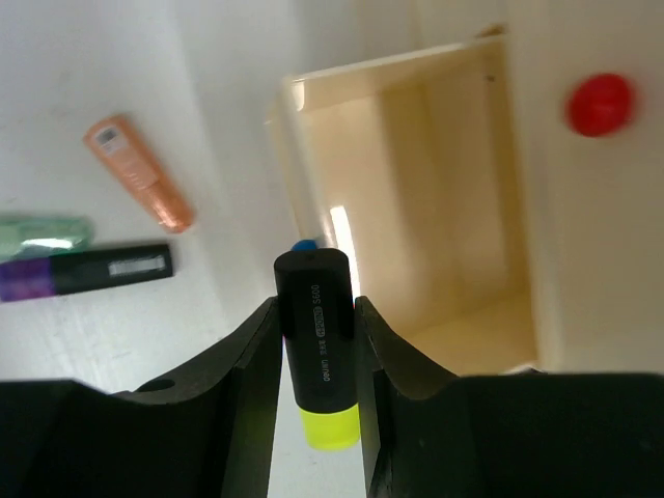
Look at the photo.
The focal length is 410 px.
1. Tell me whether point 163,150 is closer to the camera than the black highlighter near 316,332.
no
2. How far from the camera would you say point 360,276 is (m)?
Point 360,276 sits about 0.238 m away.
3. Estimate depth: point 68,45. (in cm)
Maybe 25.4 cm.
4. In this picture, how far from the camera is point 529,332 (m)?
Maybe 0.208 m.
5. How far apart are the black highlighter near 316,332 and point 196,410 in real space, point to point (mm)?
I'd say 83 mm.
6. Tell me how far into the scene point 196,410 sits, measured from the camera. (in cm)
5.3 cm, roughly.
